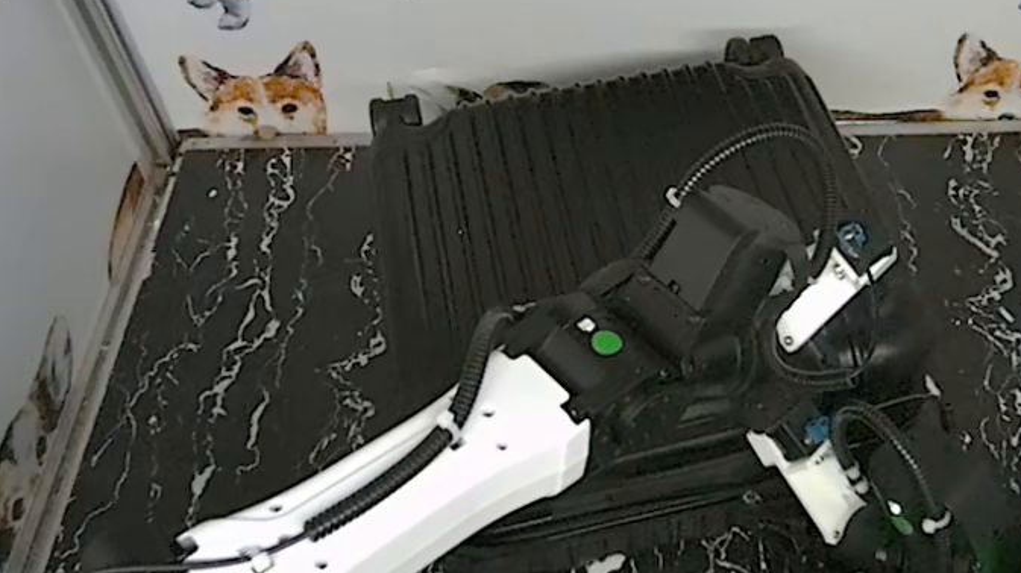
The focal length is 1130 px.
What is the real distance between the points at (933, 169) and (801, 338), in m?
0.59
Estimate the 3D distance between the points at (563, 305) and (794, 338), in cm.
17.1
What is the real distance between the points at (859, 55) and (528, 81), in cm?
36.3
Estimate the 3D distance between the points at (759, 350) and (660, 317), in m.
0.09
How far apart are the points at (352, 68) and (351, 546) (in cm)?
85.4
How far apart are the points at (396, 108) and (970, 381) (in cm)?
57.6
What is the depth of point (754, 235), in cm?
58.7
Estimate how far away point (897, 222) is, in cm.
116.5
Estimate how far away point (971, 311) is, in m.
1.09
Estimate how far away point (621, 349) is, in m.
0.56
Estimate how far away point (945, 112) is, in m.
1.28
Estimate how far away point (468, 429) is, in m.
0.52
